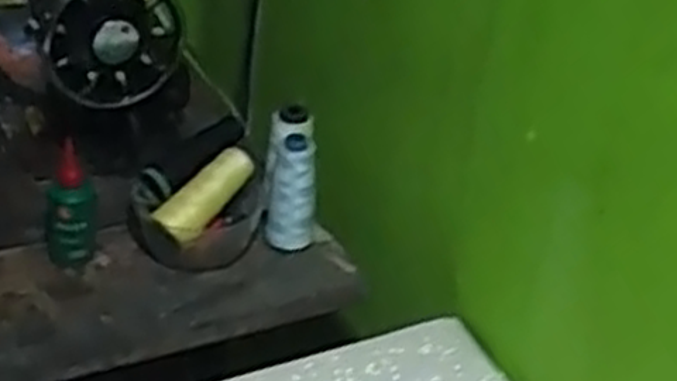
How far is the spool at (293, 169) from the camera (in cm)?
102.7
